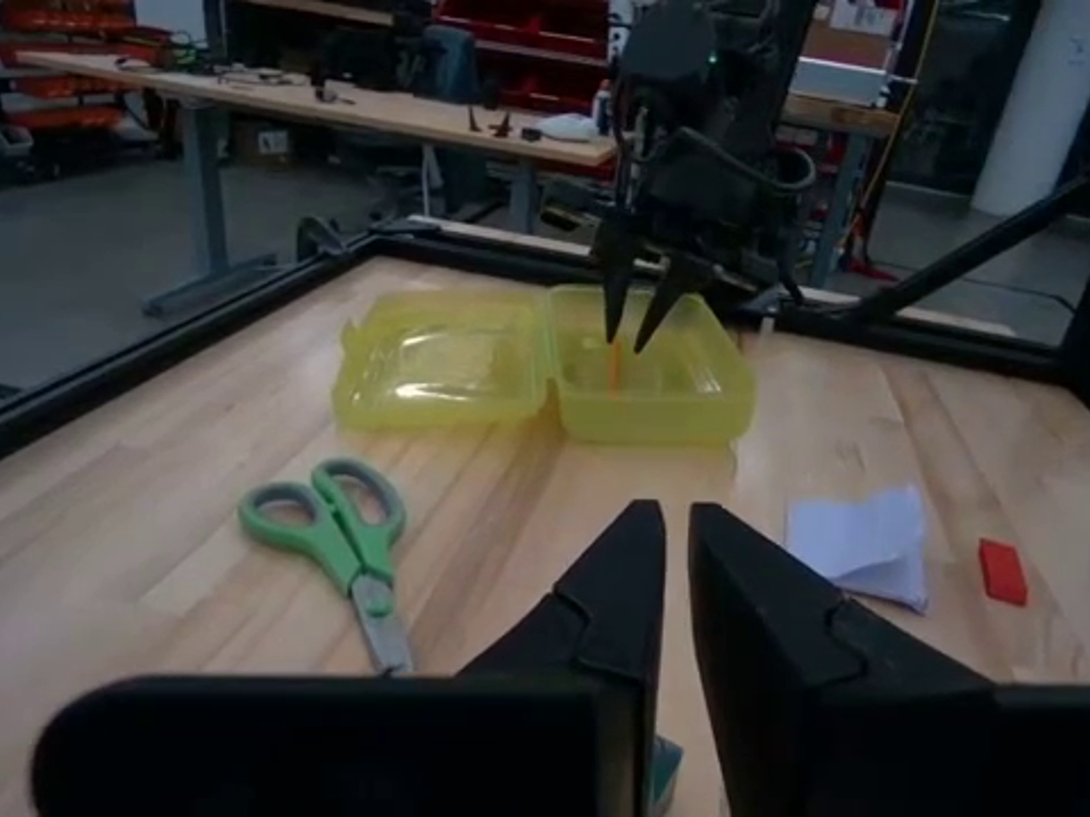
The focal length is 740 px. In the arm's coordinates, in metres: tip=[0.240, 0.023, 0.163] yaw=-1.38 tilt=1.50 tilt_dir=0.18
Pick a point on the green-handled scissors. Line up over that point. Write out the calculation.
Green-handled scissors: at (348, 543)
Spot straight below the gripper: below the picture
Gap right in the picture ≈ -0.124 m
Gap up in the picture ≈ 0.219 m
Picture right, in the arm's axes = (cos(yaw), sin(yaw)) = (cos(-1.38), sin(-1.38)) = (0.190, -0.982)
Picture up, in the arm's axes = (-sin(yaw), cos(yaw)) = (0.982, 0.190)
Move = gap right × picture right + gap up × picture up = -0.124 × (0.190, -0.982) + 0.219 × (0.982, 0.190) = (0.191, 0.163) m
Goal = tip + move = (0.240, 0.023) + (0.191, 0.163) = (0.431, 0.186) m
Distance to move = √(0.191² + 0.163²) = 0.251 m
Lined up before the move (within 0.02 m)? 0.251 ≥ 0.02, so no
